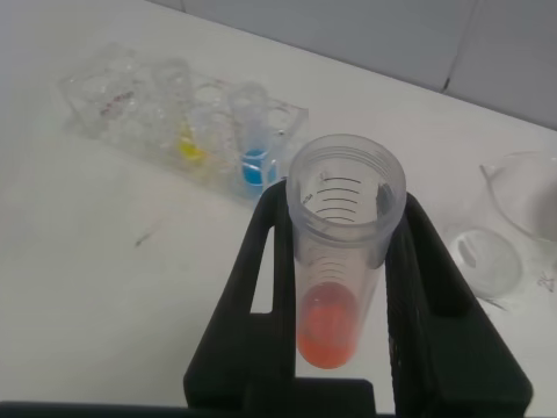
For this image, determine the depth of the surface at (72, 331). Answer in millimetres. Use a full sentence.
Along the camera's viewing axis, the surface at (72, 331) is 320 mm out.

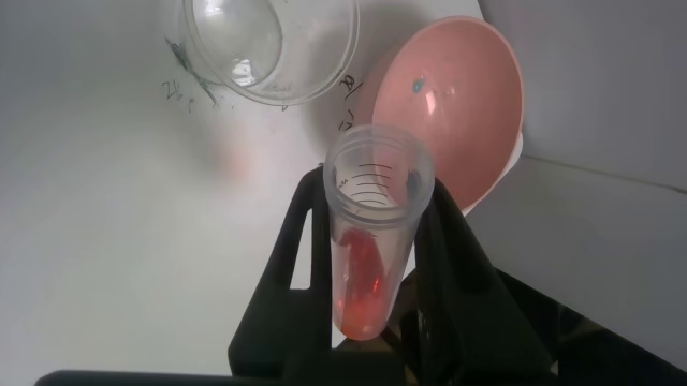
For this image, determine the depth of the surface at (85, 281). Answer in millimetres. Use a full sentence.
Along the camera's viewing axis, the surface at (85, 281) is 242 mm out.

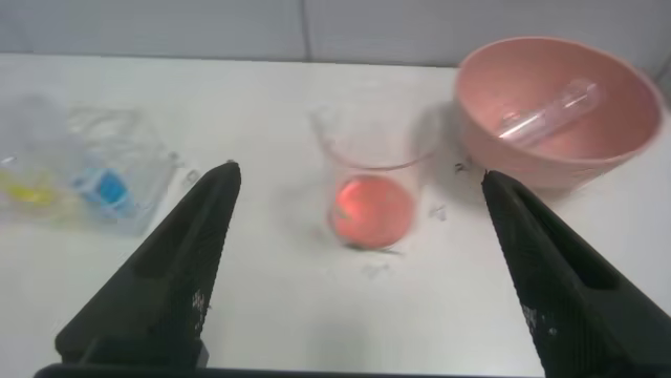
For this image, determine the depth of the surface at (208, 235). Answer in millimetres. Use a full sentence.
Along the camera's viewing axis, the surface at (208, 235) is 92 mm out.

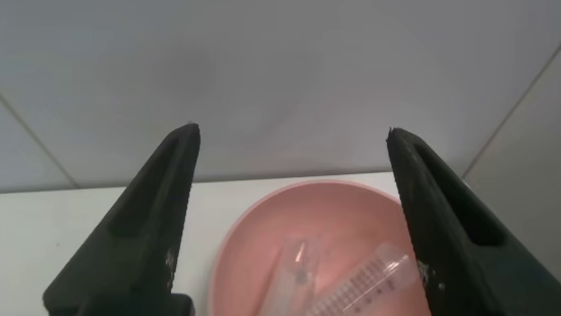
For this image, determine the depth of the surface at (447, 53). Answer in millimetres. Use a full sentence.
Along the camera's viewing axis, the surface at (447, 53) is 229 mm out.

